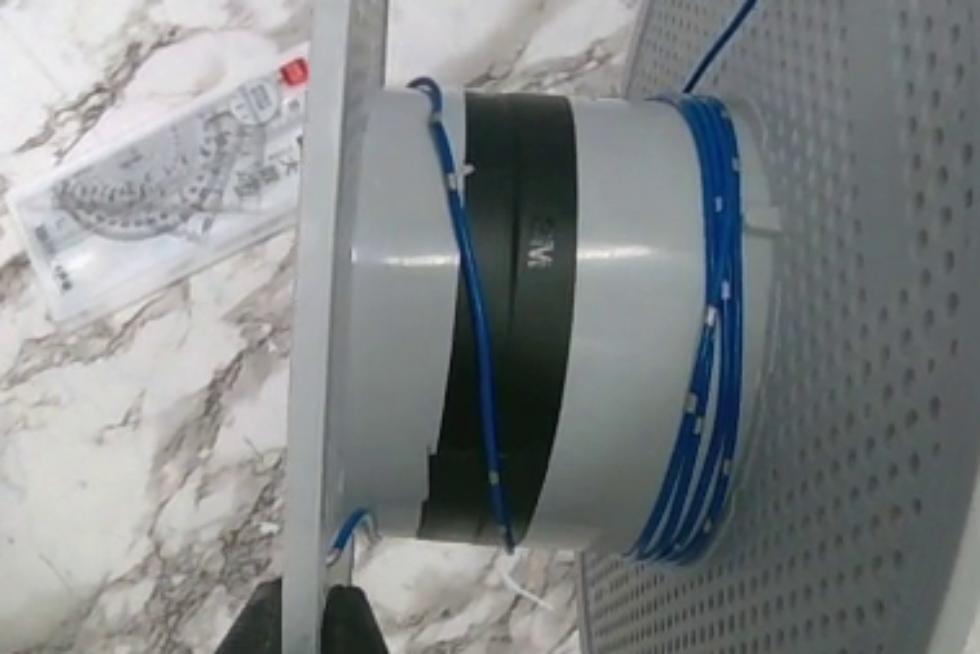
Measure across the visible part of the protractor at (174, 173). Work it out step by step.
Physical size: about 7.9 cm
Edge pixels: (149, 124), (218, 260)
Size in the image = sqrt((218 - 149)^2 + (260 - 124)^2) = 153 px
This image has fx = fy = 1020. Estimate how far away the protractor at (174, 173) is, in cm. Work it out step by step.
Distance = focal length * physical size / size in the image = 1020 * 7.9 / 153 = 52.7 cm
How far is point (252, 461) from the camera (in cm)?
48.0
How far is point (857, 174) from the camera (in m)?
0.123
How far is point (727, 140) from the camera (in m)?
0.150
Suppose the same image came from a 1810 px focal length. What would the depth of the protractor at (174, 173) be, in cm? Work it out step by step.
Distance = focal length * physical size / size in the image = 1810 * 7.9 / 153 = 93.5 cm
